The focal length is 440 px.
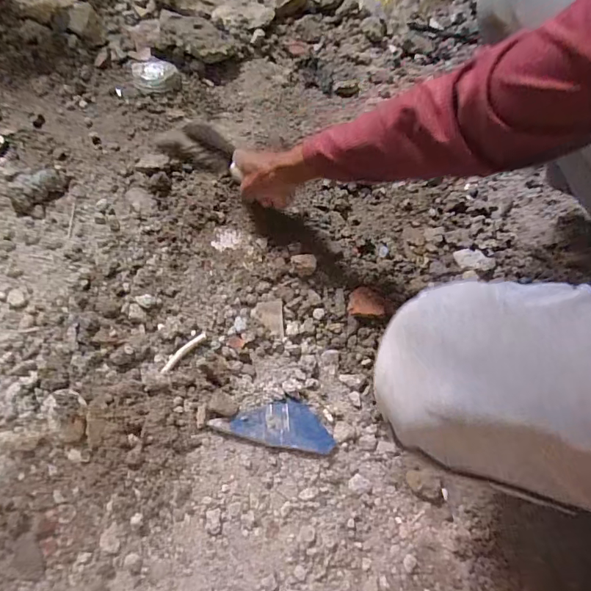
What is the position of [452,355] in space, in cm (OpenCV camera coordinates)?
(8.3, 3.2, 22.7)

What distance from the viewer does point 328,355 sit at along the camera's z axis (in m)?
0.595

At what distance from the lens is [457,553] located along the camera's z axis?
1.539 ft

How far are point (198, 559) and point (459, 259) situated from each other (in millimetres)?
550

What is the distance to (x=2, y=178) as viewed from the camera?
756 mm

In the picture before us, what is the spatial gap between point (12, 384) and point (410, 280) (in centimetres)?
56.0

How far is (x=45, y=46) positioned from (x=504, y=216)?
1034mm

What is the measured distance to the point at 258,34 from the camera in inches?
38.64

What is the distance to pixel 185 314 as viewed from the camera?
2.016ft

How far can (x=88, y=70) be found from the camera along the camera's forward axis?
92.6 cm

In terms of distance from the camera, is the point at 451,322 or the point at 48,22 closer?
the point at 451,322

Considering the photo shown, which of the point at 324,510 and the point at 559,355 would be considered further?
the point at 324,510

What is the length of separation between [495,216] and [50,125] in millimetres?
844

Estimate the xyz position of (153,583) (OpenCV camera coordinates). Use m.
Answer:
(-0.146, 0.295, 0.443)

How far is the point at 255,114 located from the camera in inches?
34.57

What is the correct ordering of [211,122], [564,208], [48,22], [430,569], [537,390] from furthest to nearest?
[48,22]
[211,122]
[564,208]
[430,569]
[537,390]

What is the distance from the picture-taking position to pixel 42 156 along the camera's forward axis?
78.5cm

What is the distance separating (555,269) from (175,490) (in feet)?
2.139

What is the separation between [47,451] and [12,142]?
23.49 inches

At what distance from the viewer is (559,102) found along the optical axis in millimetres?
304

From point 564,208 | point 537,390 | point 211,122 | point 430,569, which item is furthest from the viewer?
point 211,122

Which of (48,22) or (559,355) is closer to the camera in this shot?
(559,355)

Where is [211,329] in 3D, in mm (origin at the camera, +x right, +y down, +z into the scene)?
(-117, 47, 606)
